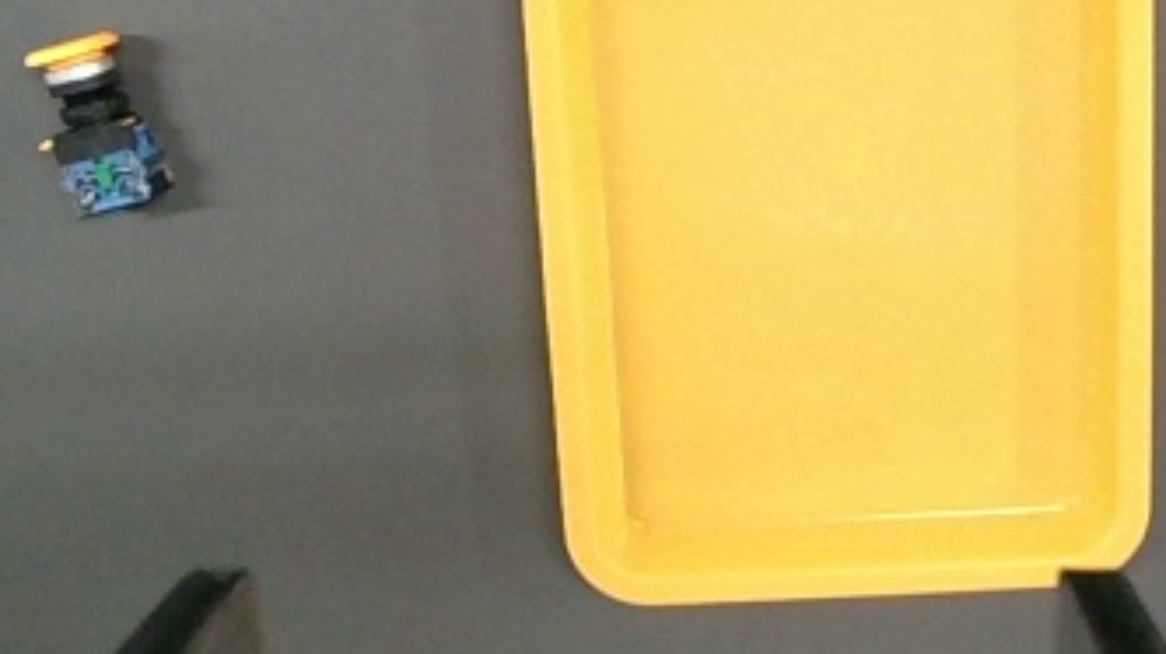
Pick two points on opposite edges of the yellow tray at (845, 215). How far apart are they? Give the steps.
True size ≈ 26.5 cm
Edges: (542, 239), (1154, 211)
Apparent size = √((1154 - 542)² + (239 - 211)²) = 613 px
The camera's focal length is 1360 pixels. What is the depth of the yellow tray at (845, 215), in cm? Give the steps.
Distance from the camera = focal length × true size / apparent size = 1360 × 26.5 / 613 = 58.8 cm
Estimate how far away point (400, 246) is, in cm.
62.3
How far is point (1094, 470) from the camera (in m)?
0.626
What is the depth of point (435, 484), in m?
0.643
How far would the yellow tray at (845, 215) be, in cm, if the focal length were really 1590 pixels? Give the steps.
Distance from the camera = focal length × true size / apparent size = 1590 × 26.5 / 613 = 68.7 cm
